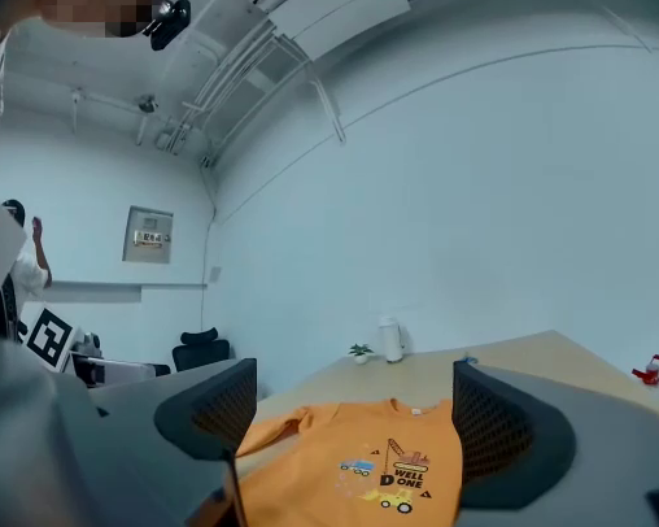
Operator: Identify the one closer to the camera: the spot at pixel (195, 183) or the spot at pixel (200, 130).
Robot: The spot at pixel (200, 130) is closest.
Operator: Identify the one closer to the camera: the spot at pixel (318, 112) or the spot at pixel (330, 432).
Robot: The spot at pixel (330, 432) is closest.
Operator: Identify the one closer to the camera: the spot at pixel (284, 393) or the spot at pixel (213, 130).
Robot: The spot at pixel (284, 393) is closest.
